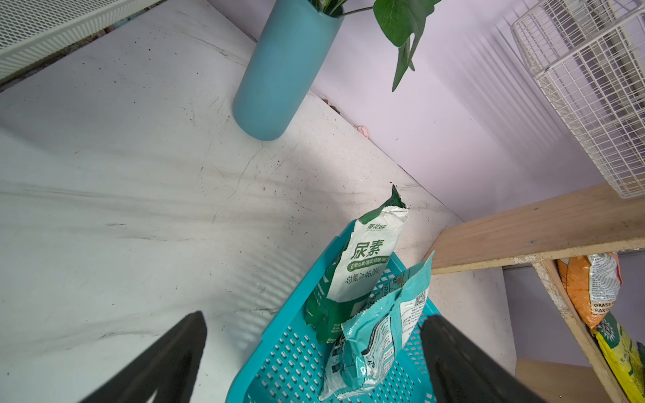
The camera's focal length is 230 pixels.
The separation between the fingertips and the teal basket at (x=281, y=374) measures 26.0cm.
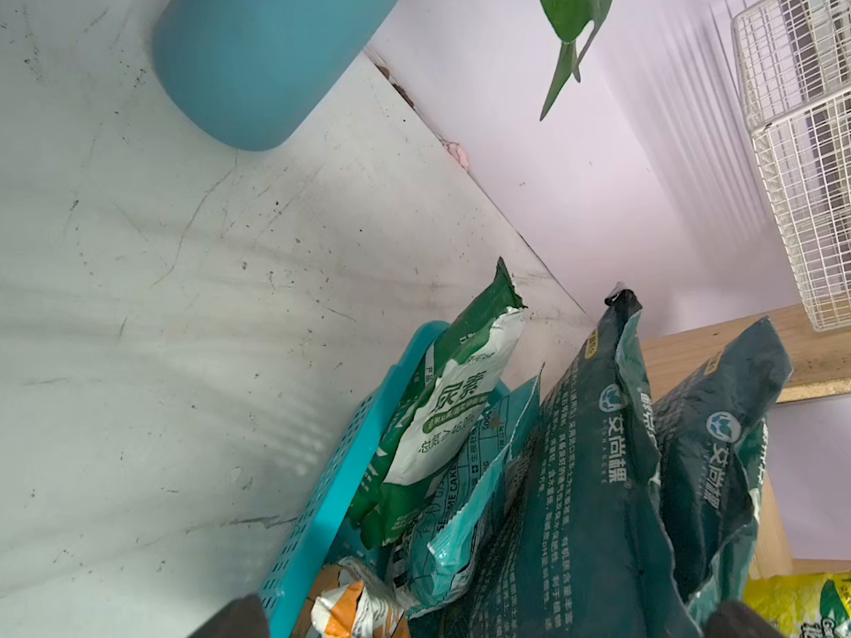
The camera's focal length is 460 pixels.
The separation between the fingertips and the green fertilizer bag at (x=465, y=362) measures 15.8cm.
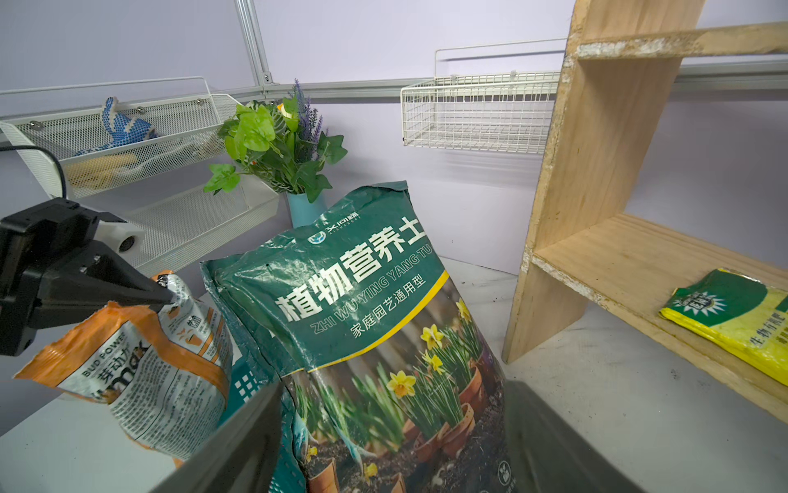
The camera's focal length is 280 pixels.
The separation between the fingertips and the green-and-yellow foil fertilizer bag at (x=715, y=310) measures 31.1cm.
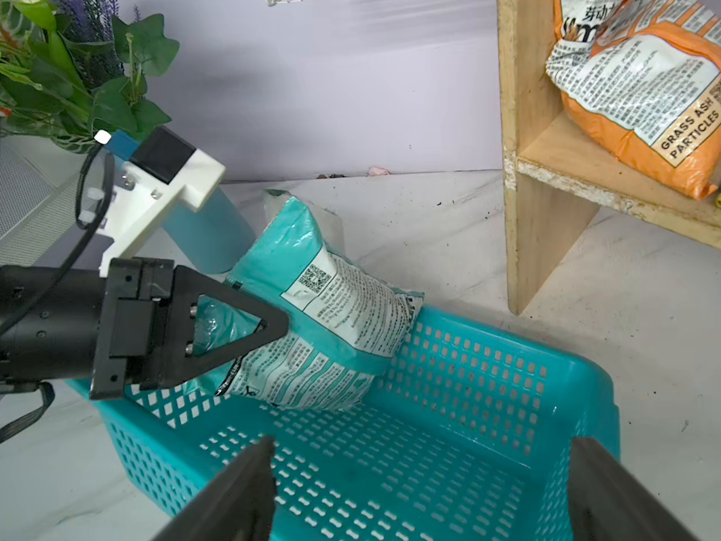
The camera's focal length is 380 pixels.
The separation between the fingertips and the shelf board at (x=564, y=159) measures 24.1cm.
